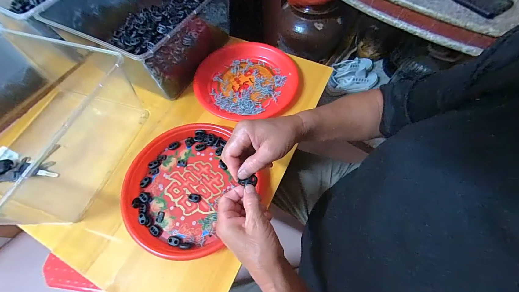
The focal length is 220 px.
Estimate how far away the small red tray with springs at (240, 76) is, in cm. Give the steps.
Edges: (192, 81), (300, 81)
Actual size ~ 24.9 cm
Apparent size = 300 - 192 = 108 px
Distance = focal length * actual size / apparent size = 220 * 24.9 / 108 = 50.7 cm
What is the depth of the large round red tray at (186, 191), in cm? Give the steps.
Edges: (181, 125), (181, 260)
Actual size ~ 24.8 cm
Apparent size = 260 - 125 = 135 px
Distance = focal length * actual size / apparent size = 220 * 24.8 / 135 = 40.4 cm
